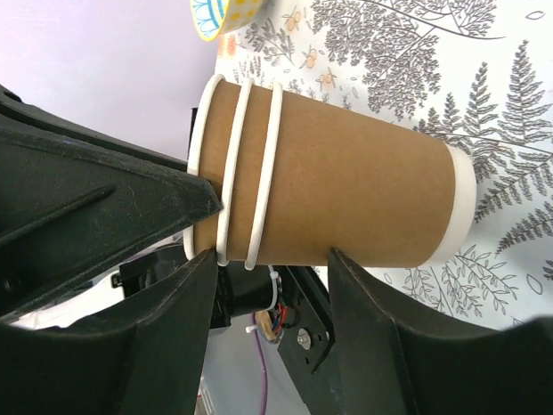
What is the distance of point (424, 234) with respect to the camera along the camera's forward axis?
0.150m

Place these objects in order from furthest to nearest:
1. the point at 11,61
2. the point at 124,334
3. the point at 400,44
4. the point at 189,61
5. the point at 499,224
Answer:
the point at 189,61 > the point at 11,61 > the point at 400,44 > the point at 499,224 > the point at 124,334

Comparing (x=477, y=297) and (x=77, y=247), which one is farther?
(x=477, y=297)

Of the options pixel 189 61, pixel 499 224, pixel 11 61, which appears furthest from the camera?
pixel 189 61

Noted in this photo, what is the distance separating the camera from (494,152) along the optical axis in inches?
6.56

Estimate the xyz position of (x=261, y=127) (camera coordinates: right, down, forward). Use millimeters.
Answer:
(-6, -30, 131)

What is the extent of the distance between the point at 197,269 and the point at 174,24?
1.458 ft

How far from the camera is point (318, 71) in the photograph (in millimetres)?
280

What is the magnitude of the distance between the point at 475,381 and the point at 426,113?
18.0cm

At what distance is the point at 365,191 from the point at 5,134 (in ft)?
0.399

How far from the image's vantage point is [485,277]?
0.576 ft

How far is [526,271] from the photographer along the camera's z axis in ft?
0.521

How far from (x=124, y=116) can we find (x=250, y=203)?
0.453 metres

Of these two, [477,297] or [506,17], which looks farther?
[477,297]

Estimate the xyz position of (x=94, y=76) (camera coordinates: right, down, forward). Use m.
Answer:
(-0.239, -0.173, 0.458)

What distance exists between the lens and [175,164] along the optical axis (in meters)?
0.128

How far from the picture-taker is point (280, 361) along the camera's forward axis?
397 mm

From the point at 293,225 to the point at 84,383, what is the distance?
9.6cm

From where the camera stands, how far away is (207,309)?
120mm

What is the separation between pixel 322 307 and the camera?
0.316 m

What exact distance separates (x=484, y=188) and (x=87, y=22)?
1.519 feet

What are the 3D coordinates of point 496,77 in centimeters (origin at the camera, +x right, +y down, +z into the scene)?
(10.2, -6.0, 16.2)
